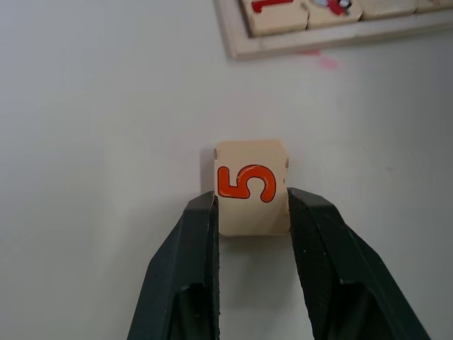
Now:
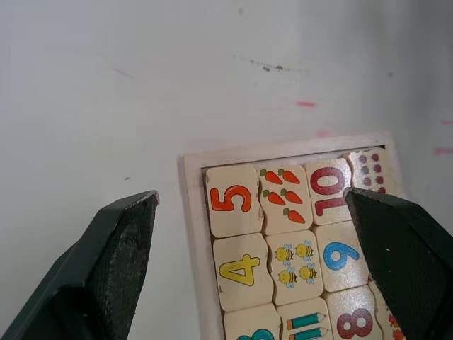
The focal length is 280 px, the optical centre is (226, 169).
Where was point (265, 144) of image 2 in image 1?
out of view
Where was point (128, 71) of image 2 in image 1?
out of view
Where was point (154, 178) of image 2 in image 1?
out of view
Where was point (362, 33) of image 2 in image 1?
out of view
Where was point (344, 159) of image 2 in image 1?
out of view
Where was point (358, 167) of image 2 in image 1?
out of view
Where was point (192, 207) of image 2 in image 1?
out of view
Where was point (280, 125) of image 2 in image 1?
out of view
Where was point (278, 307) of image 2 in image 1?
out of view
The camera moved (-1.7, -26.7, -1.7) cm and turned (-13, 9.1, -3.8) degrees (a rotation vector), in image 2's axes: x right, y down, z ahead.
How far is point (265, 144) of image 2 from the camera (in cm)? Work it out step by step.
Match in image 1: out of view, so can't triangulate
Estimated depth: about 15.8 cm
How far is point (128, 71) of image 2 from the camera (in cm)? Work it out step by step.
Match in image 1: out of view, so can't triangulate
Estimated depth: about 15.0 cm
